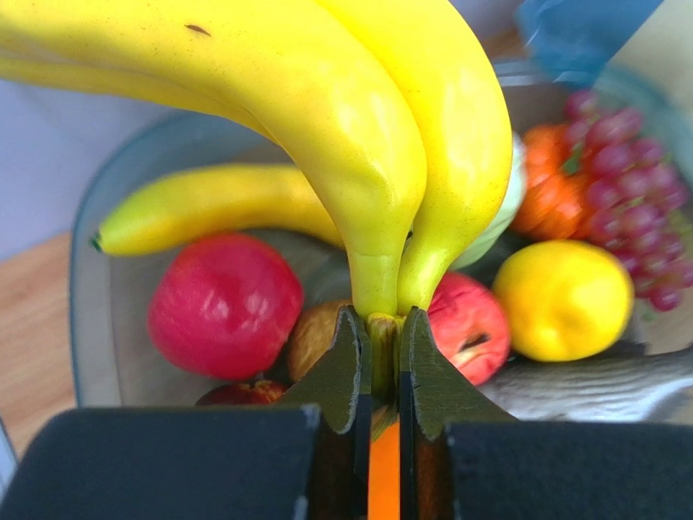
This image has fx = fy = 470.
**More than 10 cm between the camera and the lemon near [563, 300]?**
Yes

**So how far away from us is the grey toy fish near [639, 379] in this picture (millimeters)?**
It's roughly 248 mm from the lens.

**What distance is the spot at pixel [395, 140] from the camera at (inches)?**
4.4 in, roughly.

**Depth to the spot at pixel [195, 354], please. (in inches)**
It's about 9.6 in away.

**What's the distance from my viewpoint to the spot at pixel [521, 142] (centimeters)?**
Approximately 30.2 cm.

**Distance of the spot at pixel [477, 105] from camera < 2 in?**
No

